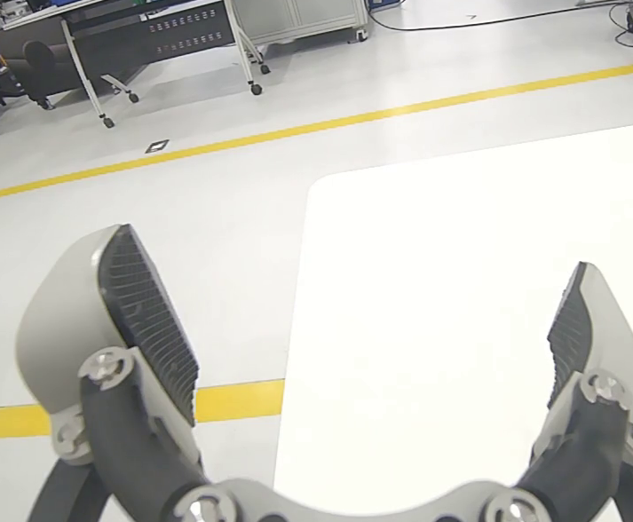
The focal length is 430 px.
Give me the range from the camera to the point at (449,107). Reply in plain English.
6.3 feet, roughly.

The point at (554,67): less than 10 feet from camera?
yes

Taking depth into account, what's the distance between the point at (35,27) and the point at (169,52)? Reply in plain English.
About 3.4 feet, straight-line.

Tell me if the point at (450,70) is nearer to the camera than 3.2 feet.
no

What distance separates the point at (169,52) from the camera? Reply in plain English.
That's 8.9 feet.

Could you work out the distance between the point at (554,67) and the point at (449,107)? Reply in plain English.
It comes to 2.0 feet.

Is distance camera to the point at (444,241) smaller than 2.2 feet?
yes

